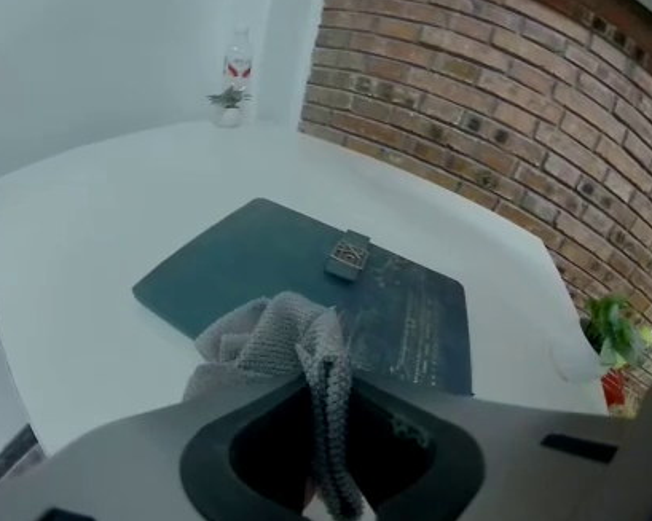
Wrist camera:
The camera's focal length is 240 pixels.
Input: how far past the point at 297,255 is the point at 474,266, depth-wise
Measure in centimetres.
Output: The offset in depth of the point at 474,266 relative to the point at 297,255 is 7.8 centimeters.
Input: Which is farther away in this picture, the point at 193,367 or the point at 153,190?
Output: As for the point at 193,367 and the point at 153,190, the farther away is the point at 153,190.
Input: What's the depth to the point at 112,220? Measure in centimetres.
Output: The point at 112,220 is at a depth of 17.6 centimeters.
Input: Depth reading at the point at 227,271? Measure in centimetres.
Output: The estimated depth of the point at 227,271 from the camera is 15.0 centimeters.
